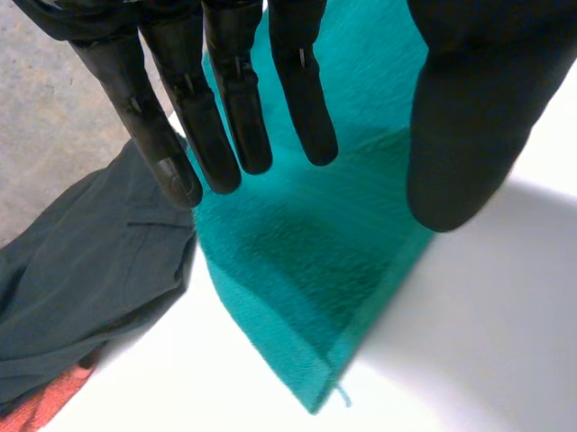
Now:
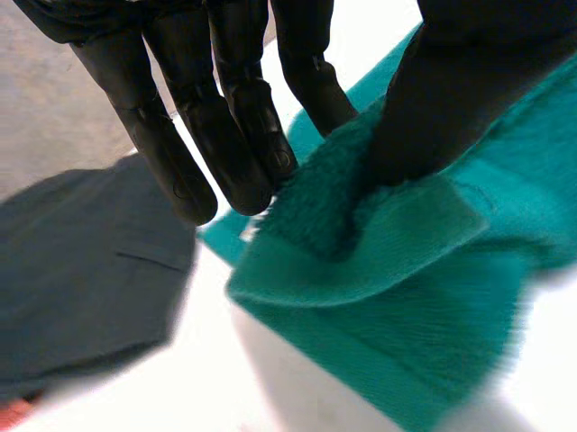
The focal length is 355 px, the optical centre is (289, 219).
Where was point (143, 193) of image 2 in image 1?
[143, 167]
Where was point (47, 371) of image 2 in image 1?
[88, 333]
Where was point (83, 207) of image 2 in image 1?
[98, 195]
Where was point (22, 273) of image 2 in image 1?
[58, 261]
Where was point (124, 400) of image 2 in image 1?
[156, 346]
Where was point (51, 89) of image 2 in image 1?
[61, 106]
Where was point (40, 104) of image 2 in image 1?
[55, 123]
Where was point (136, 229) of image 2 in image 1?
[142, 200]
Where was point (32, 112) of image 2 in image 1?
[51, 131]
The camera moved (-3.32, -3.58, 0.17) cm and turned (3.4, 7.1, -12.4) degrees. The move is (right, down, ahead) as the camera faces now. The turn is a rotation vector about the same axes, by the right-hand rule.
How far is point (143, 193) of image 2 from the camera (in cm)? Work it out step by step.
In image 1: (143, 167)
Lens distortion: small
With the camera's turn undone = (143, 167) rotated by (-3.4, -7.1, 12.4) degrees = (104, 149)
Parallax in y = 149 - 193 = -44 px
Pixels from centre = 149 - 219 = -70 px
Depth = (focal length * move down - pixels from centre * move ahead) / parallax = (355 * (-3.58) - (-70) * 0.17) / (-44) = (-1270.9 - (-11.9)) / (-44) = -1259 / (-44) = 28.6 cm
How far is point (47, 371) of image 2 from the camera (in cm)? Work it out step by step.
In image 1: (88, 333)
Lens distortion: small
With the camera's turn undone = (88, 333) rotated by (-3.4, -7.1, 12.4) degrees = (-4, 312)
Parallax in y = 312 - 371 = -59 px
Pixels from centre = 312 - 219 = 93 px
Depth = (focal length * move down - pixels from centre * move ahead) / parallax = (355 * (-3.58) - 93 * 0.17) / (-59) = (-1270.9 - 15.81) / (-59) = -1286.71 / (-59) = 21.8 cm
